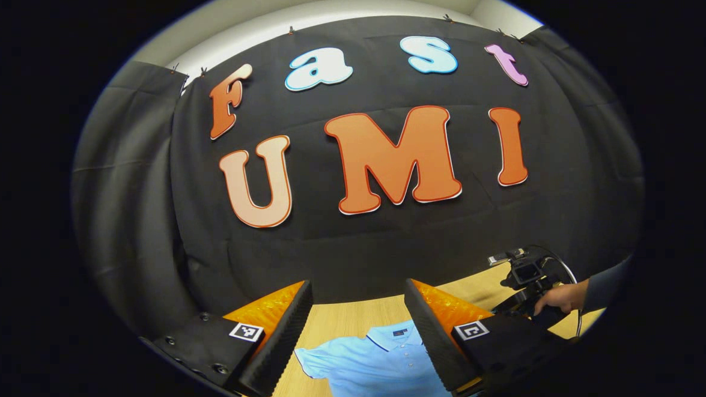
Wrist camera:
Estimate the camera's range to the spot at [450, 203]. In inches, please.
Roughly 19.9 inches from the viewpoint.

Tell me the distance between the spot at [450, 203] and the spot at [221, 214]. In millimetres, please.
Around 798 millimetres, point to point.

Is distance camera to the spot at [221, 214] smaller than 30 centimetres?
No

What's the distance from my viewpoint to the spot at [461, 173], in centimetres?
Looks like 48.1 centimetres.

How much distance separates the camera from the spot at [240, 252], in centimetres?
That's 62.4 centimetres.

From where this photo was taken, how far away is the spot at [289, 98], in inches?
Around 20.1 inches.

